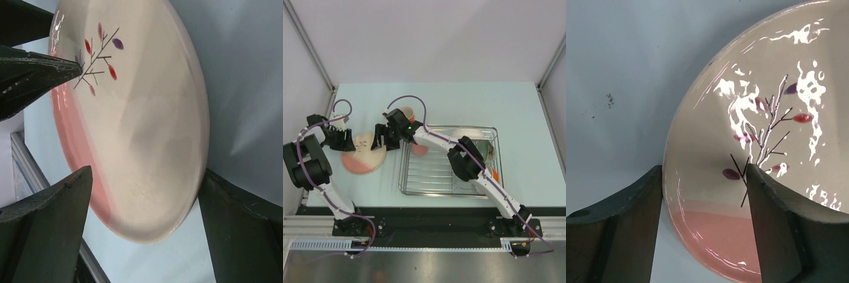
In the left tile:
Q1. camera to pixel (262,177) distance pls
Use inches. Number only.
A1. 4.8

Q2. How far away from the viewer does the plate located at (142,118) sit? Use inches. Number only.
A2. 6.4

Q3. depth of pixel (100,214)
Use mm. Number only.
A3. 241

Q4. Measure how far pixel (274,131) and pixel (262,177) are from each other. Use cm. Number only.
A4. 2.6

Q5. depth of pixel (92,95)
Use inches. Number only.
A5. 8.2

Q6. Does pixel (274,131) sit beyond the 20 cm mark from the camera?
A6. No

